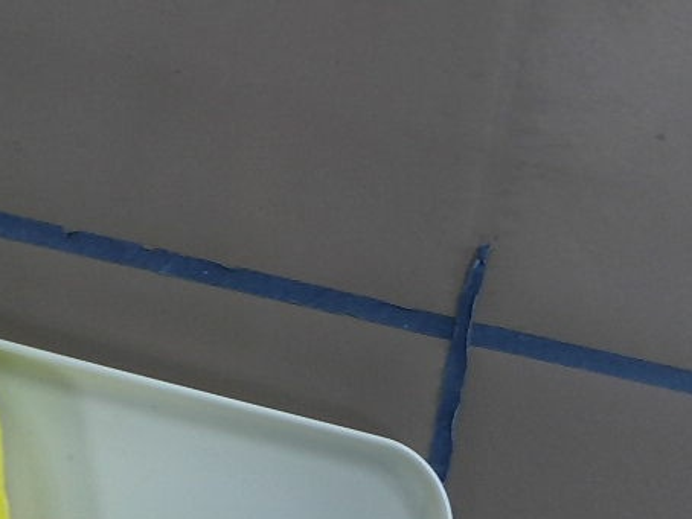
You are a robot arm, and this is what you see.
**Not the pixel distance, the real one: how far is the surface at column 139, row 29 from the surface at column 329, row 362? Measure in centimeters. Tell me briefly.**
roughly 16.5 centimetres

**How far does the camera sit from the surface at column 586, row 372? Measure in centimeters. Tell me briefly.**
The depth is 30.5 centimetres.

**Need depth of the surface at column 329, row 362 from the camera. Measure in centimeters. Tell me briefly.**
29.0 centimetres.

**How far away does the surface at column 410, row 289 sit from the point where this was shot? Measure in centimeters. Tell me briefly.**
30.1 centimetres.

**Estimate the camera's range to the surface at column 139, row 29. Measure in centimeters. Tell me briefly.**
Close to 30.6 centimetres.

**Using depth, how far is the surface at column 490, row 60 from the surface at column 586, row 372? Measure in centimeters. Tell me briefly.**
About 14.8 centimetres.

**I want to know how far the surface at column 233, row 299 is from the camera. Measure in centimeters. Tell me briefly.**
29.0 centimetres, roughly.

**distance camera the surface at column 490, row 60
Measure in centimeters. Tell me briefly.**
I'd estimate 32.7 centimetres.

